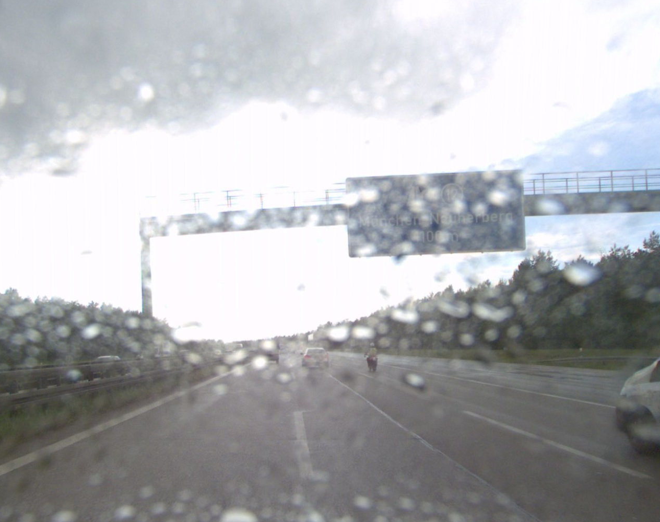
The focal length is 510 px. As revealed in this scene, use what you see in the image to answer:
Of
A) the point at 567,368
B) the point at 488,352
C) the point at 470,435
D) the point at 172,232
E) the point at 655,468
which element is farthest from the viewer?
the point at 488,352

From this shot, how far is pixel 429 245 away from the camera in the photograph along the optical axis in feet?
76.3

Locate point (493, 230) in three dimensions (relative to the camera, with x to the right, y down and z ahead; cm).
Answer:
(696, -115, 2358)

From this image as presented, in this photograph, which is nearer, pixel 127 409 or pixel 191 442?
pixel 191 442

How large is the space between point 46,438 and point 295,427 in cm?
458

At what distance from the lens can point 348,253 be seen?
913 inches

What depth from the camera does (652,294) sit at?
4854cm

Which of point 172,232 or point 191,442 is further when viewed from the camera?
point 172,232

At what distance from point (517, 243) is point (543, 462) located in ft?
59.0

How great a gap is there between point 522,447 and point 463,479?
2300 millimetres

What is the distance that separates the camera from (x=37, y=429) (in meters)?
8.21

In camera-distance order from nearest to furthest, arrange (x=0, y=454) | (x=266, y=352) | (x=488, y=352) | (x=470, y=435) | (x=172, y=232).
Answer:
(x=0, y=454)
(x=470, y=435)
(x=172, y=232)
(x=266, y=352)
(x=488, y=352)

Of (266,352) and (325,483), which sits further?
(266,352)

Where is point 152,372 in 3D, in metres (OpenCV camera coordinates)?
(-7.93, 4.83, 21.26)

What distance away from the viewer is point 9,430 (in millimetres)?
7538

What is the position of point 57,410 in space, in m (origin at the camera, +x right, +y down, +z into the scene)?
(-6.03, 3.20, 10.22)

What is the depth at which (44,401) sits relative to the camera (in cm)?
956

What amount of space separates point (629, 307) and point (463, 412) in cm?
4224

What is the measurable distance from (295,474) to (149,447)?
283 cm

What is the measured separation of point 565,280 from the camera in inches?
906

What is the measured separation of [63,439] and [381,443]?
5443 mm

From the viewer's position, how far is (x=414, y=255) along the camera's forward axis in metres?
23.2

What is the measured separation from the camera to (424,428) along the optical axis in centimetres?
935
